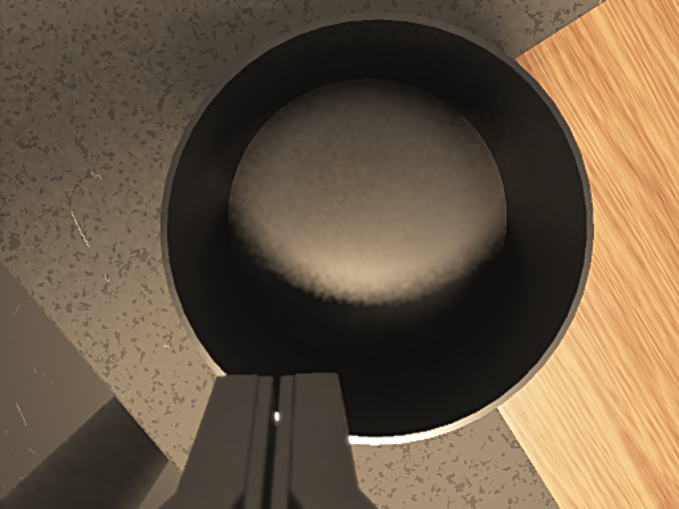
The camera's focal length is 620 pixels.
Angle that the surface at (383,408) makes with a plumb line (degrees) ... 1°
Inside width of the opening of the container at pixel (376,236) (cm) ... 13 centimeters
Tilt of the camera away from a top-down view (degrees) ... 6°
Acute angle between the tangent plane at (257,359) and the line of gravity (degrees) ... 2°
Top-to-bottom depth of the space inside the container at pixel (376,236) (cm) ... 8 centimeters
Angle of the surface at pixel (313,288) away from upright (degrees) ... 90°
